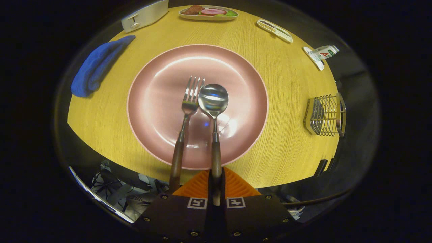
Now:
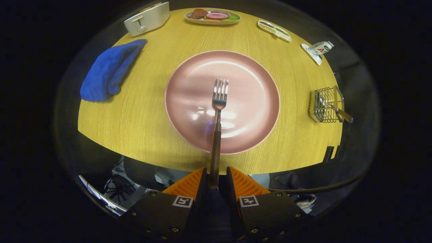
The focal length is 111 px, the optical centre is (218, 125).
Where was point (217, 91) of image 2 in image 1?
moved
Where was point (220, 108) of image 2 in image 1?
moved
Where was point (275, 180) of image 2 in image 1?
hidden
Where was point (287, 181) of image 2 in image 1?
hidden
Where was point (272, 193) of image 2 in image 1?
on the gripper
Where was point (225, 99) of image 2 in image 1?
moved
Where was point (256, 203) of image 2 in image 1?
on the gripper
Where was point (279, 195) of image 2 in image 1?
on the gripper
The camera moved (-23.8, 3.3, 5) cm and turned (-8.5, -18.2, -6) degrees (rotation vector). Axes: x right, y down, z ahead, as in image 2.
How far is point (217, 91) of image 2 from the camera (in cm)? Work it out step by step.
Same point in image 1: it moved, so can't triangulate
Estimated depth ~ 17.8 cm
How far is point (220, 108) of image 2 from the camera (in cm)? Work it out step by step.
Same point in image 1: it moved, so can't triangulate
Estimated depth ~ 17.5 cm
